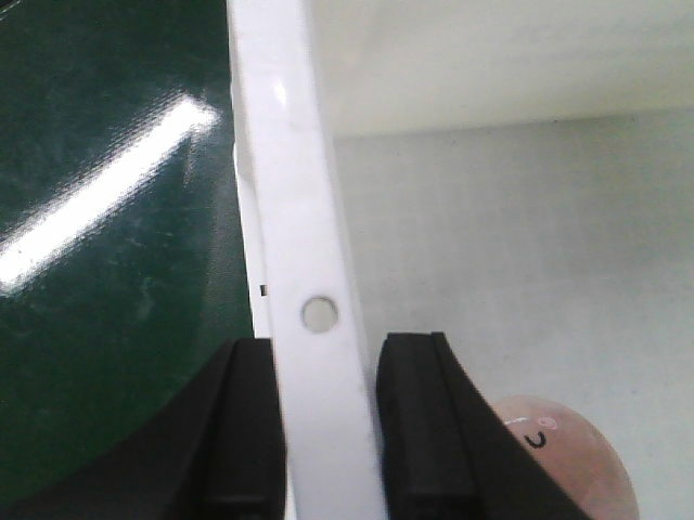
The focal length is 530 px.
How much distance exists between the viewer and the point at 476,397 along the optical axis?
9.1 cm

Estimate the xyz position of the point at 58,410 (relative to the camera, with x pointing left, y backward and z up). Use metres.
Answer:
(0.169, -0.335, -0.107)

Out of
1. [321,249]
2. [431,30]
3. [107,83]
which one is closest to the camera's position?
[321,249]

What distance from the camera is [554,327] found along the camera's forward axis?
334 millimetres

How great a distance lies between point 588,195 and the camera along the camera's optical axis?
361mm

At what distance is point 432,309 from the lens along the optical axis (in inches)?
12.83

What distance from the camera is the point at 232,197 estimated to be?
0.40 m

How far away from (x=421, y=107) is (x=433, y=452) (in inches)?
10.91

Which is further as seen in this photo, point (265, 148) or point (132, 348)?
point (132, 348)

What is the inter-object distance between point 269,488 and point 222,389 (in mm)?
21

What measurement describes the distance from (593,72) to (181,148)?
28.3 cm

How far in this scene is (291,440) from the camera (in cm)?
8.8

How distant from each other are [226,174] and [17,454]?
0.22m

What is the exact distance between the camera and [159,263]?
37.5 centimetres

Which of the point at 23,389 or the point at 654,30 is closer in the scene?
the point at 654,30

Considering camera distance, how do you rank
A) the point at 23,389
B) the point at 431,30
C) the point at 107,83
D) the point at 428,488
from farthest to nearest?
the point at 107,83 → the point at 23,389 → the point at 431,30 → the point at 428,488

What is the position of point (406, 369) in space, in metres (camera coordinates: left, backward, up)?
(-0.013, -0.095, -0.023)

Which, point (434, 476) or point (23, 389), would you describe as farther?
point (23, 389)

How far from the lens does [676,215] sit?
365 mm

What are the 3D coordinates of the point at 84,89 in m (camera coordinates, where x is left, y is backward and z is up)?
(0.190, -0.413, 0.113)

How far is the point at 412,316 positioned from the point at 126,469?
26.2 cm

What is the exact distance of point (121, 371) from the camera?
1.138 feet

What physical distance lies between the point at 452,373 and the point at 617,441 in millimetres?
278
